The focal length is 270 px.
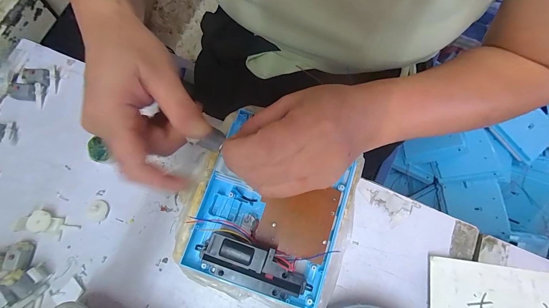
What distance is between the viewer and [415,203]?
0.997ft

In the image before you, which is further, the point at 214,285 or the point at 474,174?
the point at 474,174

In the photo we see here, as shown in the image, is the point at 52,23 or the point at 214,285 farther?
the point at 52,23

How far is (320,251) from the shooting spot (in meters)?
0.25

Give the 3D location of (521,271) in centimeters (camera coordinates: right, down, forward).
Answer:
(26.1, 12.4, 28.1)

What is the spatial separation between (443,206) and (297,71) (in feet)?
1.81

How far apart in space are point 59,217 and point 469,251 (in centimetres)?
45.1

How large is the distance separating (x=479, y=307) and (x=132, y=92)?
1.222 feet

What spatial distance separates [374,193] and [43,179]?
0.38 metres

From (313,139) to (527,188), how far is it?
2.655 ft

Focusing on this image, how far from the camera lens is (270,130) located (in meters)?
0.15

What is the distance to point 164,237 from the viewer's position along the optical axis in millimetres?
291

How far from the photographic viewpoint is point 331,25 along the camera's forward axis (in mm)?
226

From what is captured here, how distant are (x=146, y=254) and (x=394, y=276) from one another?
0.884ft

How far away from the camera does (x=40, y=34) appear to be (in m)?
0.37

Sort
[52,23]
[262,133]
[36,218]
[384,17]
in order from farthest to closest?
[52,23] → [36,218] → [384,17] → [262,133]

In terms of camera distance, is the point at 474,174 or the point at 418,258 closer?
the point at 418,258

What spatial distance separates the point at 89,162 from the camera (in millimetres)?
308

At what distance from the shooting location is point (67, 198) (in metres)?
0.30

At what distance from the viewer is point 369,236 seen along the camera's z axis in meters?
0.29

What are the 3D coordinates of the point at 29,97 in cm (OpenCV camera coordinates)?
(-29.1, -6.7, 31.7)

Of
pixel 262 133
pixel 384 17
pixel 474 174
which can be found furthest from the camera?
pixel 474 174

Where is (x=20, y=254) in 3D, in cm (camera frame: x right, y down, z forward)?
(-25.9, 10.2, 27.1)
